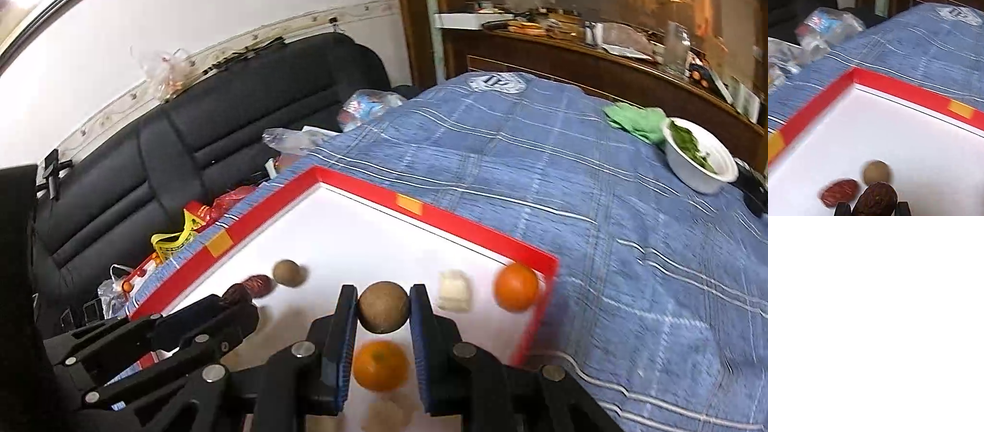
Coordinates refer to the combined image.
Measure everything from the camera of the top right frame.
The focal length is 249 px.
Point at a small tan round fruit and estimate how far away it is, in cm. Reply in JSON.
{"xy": [876, 173], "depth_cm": 17.5}
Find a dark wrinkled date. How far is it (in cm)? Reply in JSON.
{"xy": [874, 209], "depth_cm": 11.7}
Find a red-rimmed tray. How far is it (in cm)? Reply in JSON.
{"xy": [810, 114], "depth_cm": 21.9}
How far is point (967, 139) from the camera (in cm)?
23.3
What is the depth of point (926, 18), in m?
0.468
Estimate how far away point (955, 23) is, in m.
0.470
